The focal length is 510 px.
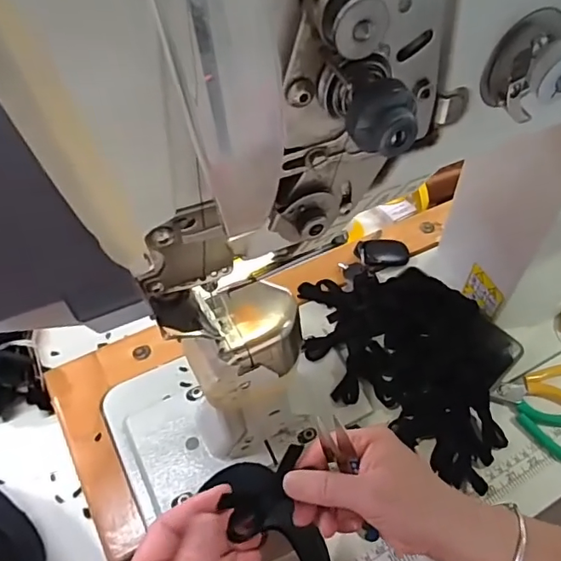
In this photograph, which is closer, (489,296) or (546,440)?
(546,440)

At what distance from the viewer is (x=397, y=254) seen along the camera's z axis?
564 mm

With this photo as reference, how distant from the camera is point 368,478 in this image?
304mm

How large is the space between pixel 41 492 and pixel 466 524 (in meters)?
0.360

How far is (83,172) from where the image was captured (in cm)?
16.3

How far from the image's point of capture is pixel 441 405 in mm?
450

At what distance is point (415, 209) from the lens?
24.47 inches

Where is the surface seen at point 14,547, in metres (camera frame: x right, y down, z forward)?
(-0.181, 0.191, 0.396)

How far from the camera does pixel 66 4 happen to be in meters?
0.131

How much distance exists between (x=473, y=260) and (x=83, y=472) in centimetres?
40.1

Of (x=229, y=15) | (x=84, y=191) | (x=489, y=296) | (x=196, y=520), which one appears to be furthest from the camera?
(x=489, y=296)

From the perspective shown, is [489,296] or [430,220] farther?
[430,220]

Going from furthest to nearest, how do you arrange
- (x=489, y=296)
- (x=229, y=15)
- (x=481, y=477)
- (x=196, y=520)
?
(x=489, y=296) > (x=481, y=477) > (x=196, y=520) > (x=229, y=15)

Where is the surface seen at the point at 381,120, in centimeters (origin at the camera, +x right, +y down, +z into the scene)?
(3.1, -4.7, 15.1)

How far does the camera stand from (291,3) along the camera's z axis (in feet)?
0.491

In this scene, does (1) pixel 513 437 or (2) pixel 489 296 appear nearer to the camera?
(1) pixel 513 437

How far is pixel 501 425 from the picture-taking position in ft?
1.448

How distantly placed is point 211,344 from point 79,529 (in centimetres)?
23.5

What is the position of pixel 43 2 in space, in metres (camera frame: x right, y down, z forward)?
(-0.049, -0.060, 0.130)

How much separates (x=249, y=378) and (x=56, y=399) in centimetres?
24.2

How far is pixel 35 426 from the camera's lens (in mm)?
524

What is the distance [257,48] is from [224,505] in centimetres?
26.6

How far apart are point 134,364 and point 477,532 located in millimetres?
352
